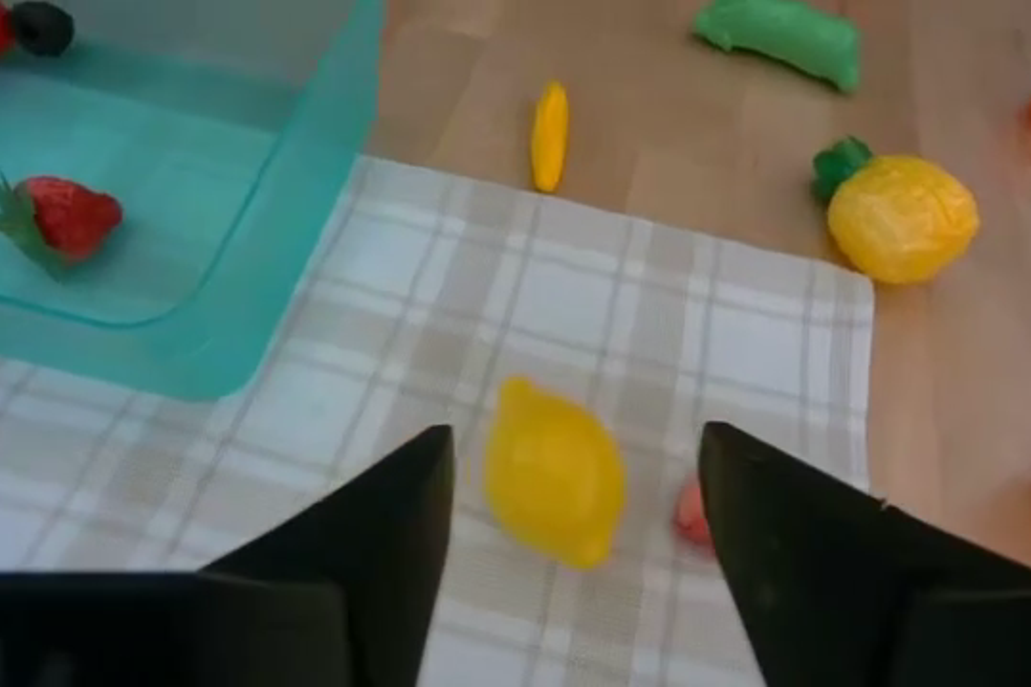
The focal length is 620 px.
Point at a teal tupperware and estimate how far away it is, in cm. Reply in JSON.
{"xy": [197, 111], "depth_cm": 28.2}
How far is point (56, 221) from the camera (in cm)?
21.6
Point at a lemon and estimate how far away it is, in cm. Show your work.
Location: (553, 469)
Edges: (488, 442), (620, 508)
Span in the image = √((620 − 488)² + (508 − 442)²) = 148 px
Real span ≈ 4.5 cm
Distance = focal length × real span ÷ span in the image = 620 × 4.5 ÷ 148 = 18.9 cm
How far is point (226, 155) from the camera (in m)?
0.272
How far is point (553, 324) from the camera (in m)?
0.244
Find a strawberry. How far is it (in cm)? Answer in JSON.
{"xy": [56, 219], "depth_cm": 21.6}
